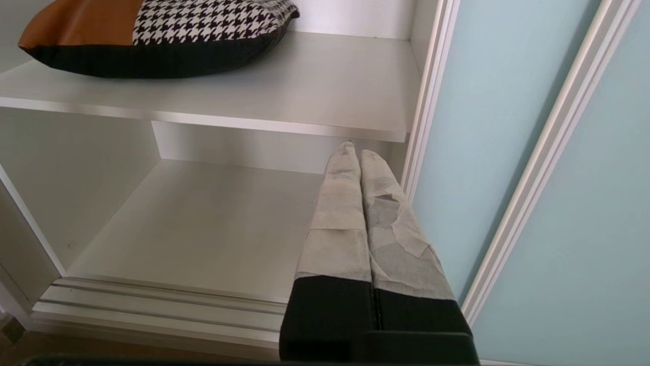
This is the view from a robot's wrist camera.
### Please tell me the depth of the point at <629, 52> as seen from the camera.
1: 37.8 centimeters
2: 23.4 centimeters
3: 14.5 centimeters
1: 37.8 centimeters

### Please tell me the depth of the point at <534, 135> as seen from the camera.
1: 46.6 centimeters
2: 83.8 centimeters
3: 270.9 centimeters
4: 150.7 centimeters
1: 46.6 centimeters

### Please tell me the depth of the point at <207, 343> as seen from the camera.
1: 17.6 centimeters
2: 48.0 centimeters
3: 79.3 centimeters
4: 29.0 centimeters
3: 79.3 centimeters

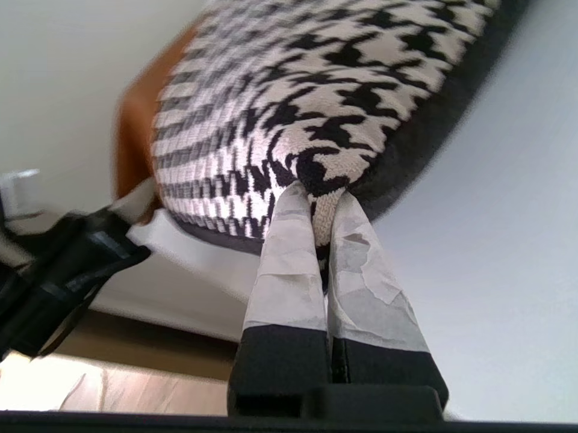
### Please tell me the depth of the point at <548, 264> as seen from the camera.
1: 20.4 centimeters
2: 13.4 centimeters
1: 20.4 centimeters

### Please tell me the depth of the point at <155, 86> as seen from the camera.
1: 18.9 centimeters
2: 36.0 centimeters
2: 36.0 centimeters

### Please tell me the depth of the point at <107, 184> as seen from the camera.
1: 15.2 centimeters
2: 29.1 centimeters
3: 55.5 centimeters
4: 105.9 centimeters
3: 55.5 centimeters

